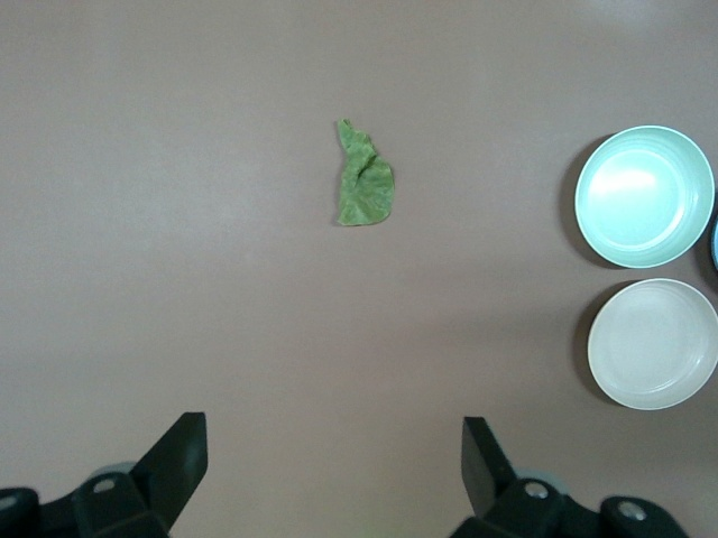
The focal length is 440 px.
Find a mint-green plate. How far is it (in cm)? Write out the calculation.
Position in the image: (644, 189)
Edge pixels: (645, 126), (645, 267)
Size in pixels = 267 − 126 = 141 px
Real size ≈ 19.7 cm
Distance = focal length × real size / size in pixels = 440 × 19.7 / 141 = 61.5 cm
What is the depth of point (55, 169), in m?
0.606
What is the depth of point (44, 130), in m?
0.600
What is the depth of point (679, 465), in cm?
67.4
